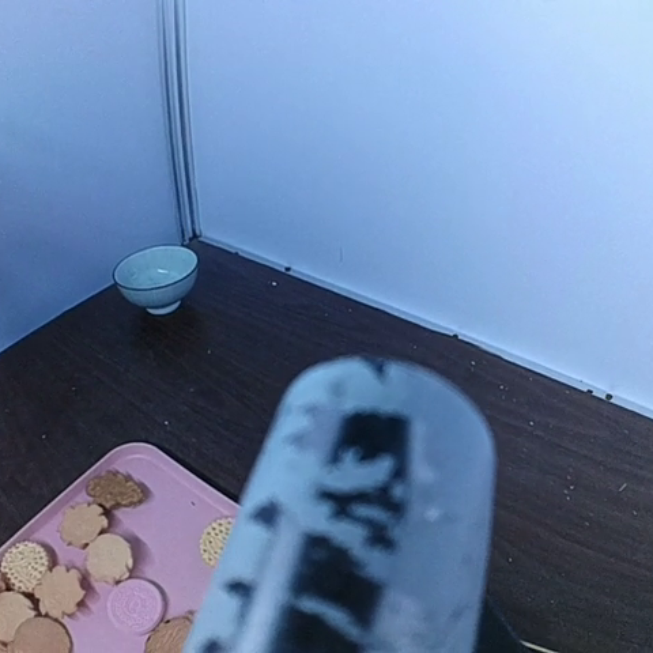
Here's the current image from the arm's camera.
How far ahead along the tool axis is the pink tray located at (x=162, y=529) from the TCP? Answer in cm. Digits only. 16.5
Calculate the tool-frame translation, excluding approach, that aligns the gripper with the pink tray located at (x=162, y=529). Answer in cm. left: 16.2, then down: 19.3
